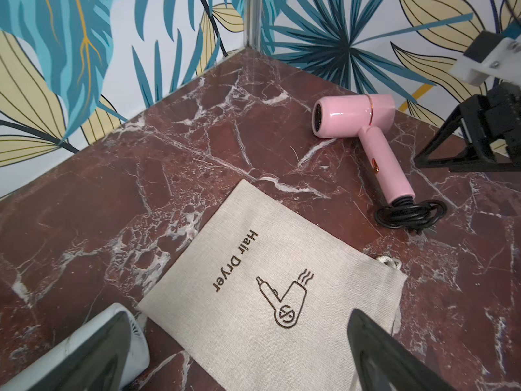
To shift a digital zoom from framing the beige pouch to framing the pale pink hair dryer, which horizontal direction must the view pan in the image, left or right?
right

Cropping slivers off the image's upper edge, which object is lost sooner, the beige pouch or the pale pink hair dryer?
the pale pink hair dryer

After an up-down flip of the picture, where would the pale pink hair dryer sit relative to the beige pouch: right or left?
right

